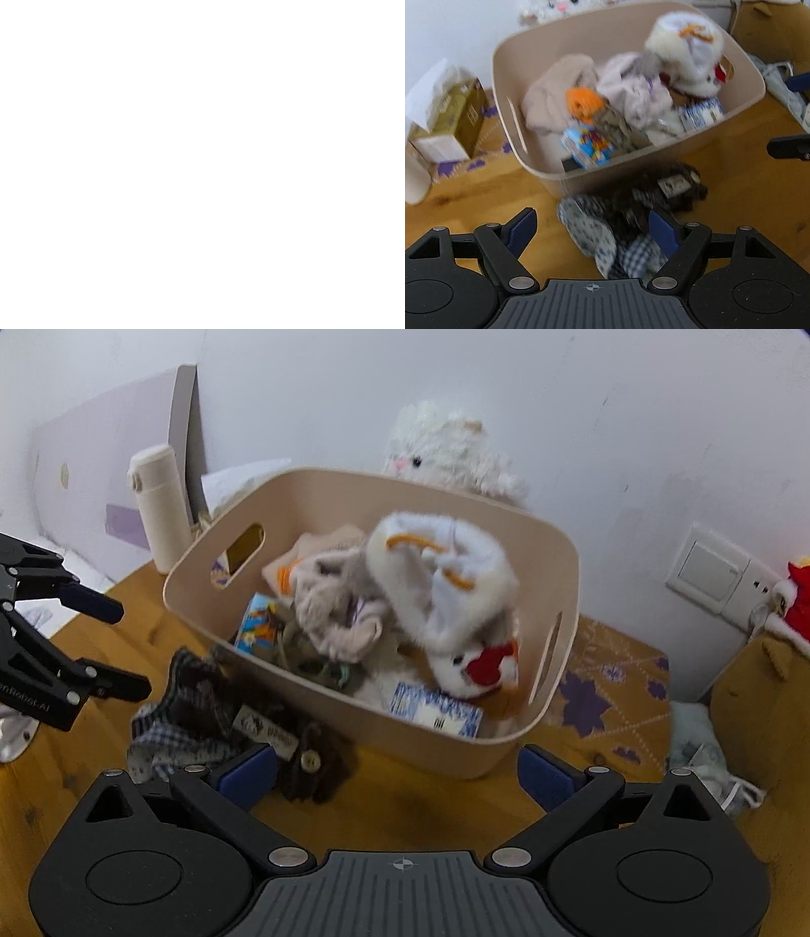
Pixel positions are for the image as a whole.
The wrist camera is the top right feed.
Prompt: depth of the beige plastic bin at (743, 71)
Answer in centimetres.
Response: Roughly 27 centimetres

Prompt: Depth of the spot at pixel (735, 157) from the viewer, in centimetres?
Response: Roughly 30 centimetres

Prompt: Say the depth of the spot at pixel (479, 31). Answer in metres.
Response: Roughly 0.32 metres

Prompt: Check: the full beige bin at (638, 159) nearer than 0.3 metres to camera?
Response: Yep

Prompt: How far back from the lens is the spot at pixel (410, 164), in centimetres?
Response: Roughly 26 centimetres

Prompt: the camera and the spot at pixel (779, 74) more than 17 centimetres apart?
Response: Yep

